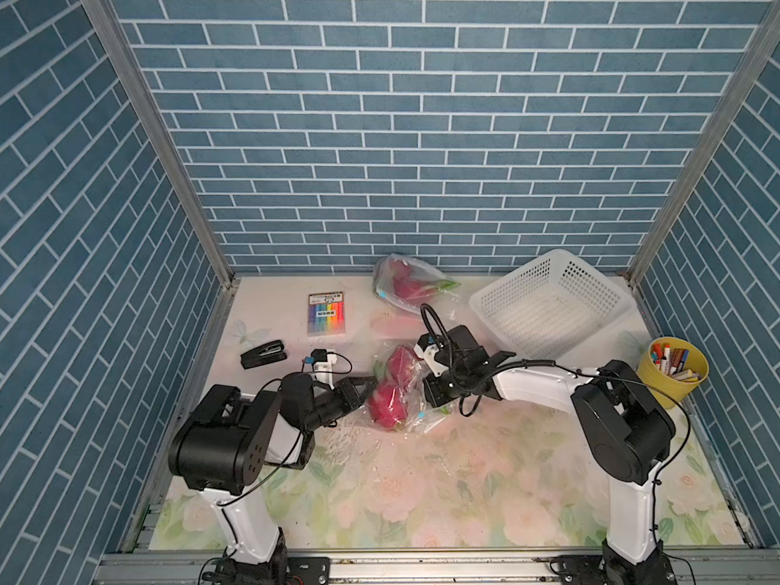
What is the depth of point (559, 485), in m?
0.864
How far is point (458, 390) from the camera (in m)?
0.835
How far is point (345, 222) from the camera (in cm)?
113.1
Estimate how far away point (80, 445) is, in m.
0.718
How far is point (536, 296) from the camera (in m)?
1.175
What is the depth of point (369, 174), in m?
1.021
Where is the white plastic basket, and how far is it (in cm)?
(552, 303), 117.1 cm
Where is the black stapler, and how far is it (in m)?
(271, 352), 1.043 m
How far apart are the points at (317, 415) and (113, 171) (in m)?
0.596
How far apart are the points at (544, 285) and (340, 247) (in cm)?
57.6
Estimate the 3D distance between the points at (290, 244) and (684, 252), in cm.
101.9
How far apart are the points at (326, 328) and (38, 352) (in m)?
0.574
